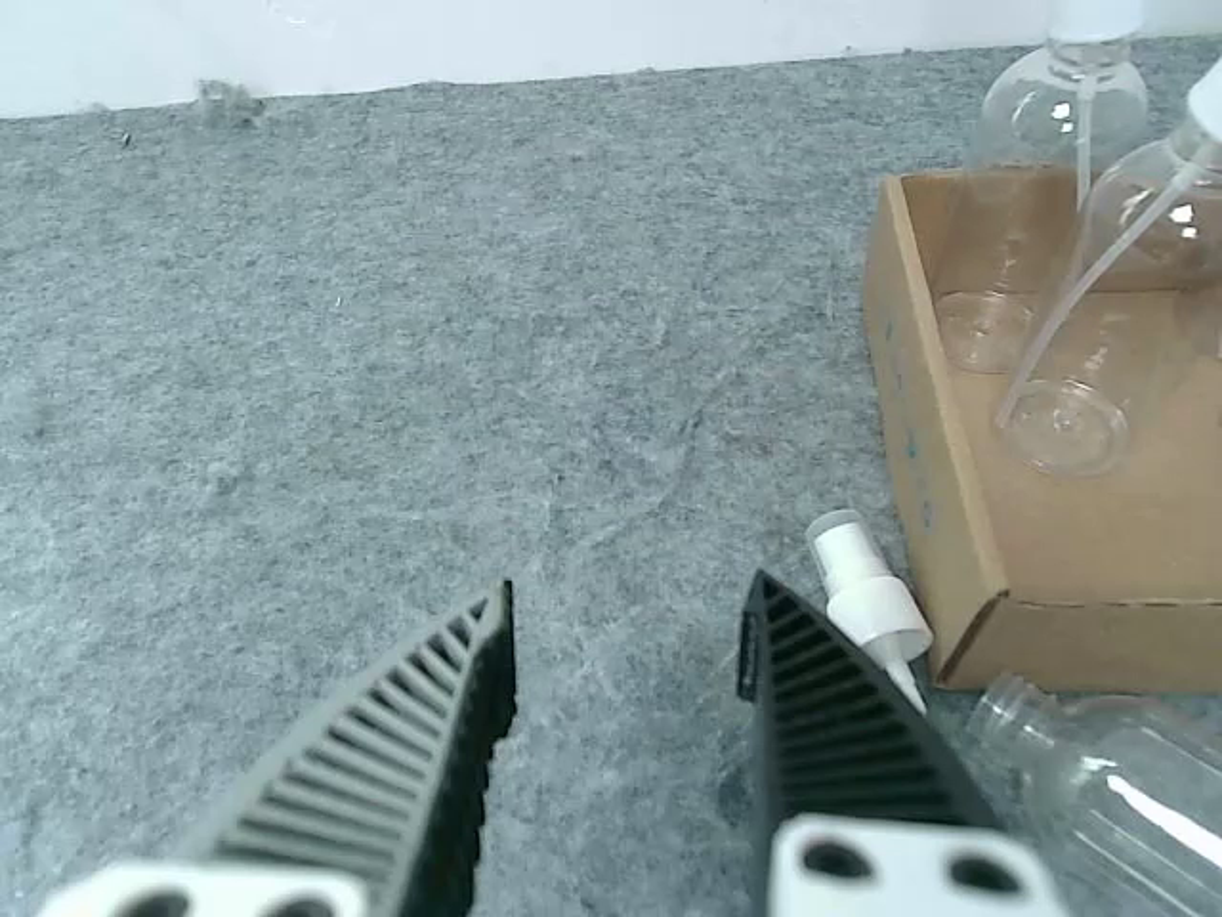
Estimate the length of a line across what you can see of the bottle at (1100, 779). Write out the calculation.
Real size ≈ 4.4 cm
Edge pixels: (1086, 870), (1114, 698)
Size in the image = √((1114 − 1086)² + (870 − 698)²) = 174 px
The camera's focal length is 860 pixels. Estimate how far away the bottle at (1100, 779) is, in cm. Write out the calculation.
Depth = focal length × real size ÷ size in the image = 860 × 4.4 ÷ 174 = 21.7 cm
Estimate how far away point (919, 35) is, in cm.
42.0
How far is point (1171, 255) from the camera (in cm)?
20.5
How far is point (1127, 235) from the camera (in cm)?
20.8
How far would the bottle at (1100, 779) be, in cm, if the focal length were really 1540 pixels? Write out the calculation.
Depth = focal length × real size ÷ size in the image = 1540 × 4.4 ÷ 174 = 38.9 cm
